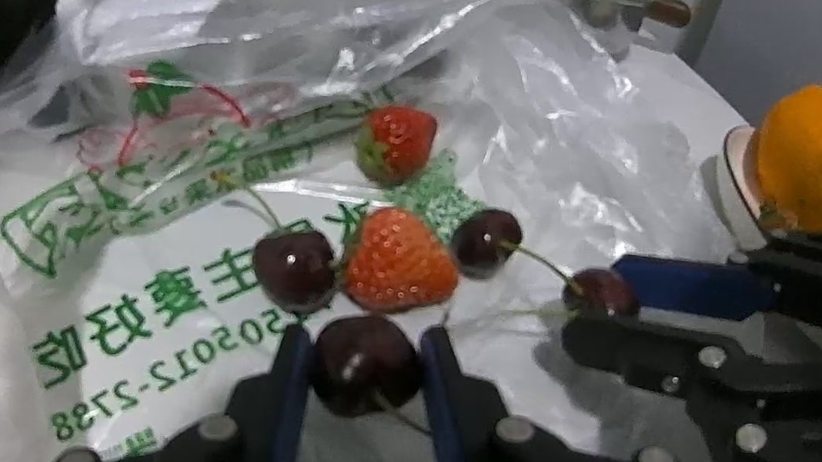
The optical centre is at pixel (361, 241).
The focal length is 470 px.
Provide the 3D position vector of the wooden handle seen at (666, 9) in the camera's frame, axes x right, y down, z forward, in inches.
11.1, -7.8, 13.2
